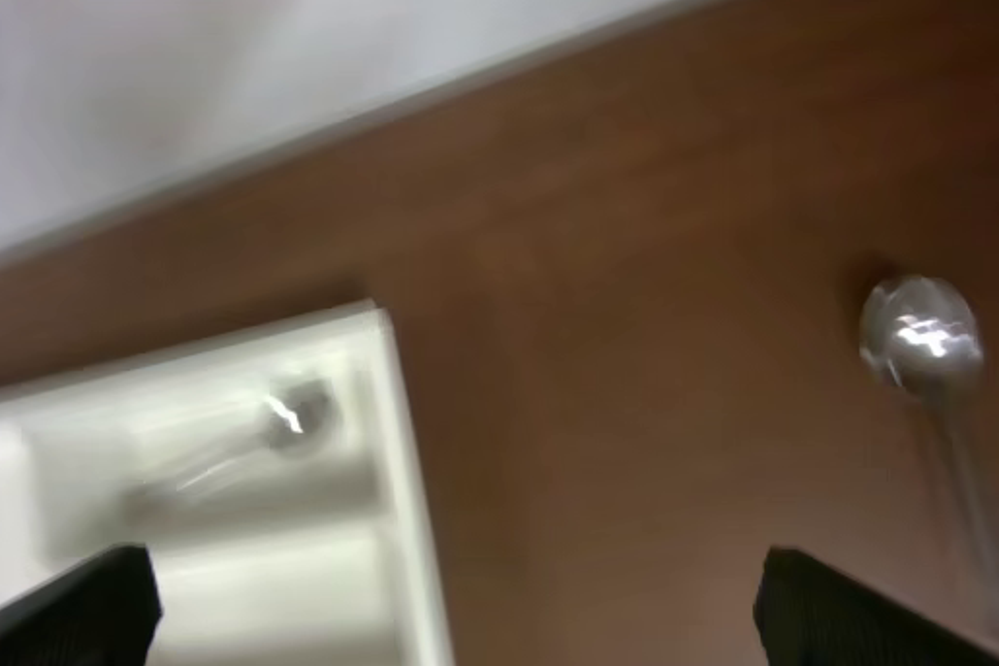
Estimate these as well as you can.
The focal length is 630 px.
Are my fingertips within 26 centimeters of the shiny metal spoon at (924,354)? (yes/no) No.
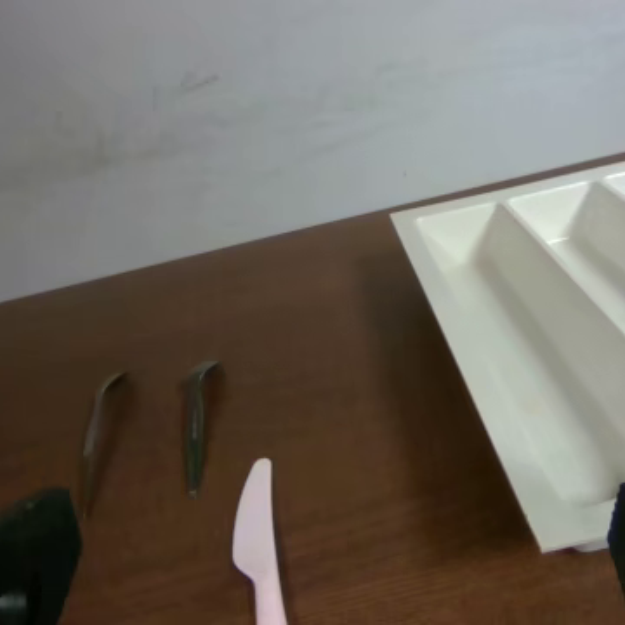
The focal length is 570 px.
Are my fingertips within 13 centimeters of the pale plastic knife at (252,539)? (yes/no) No.
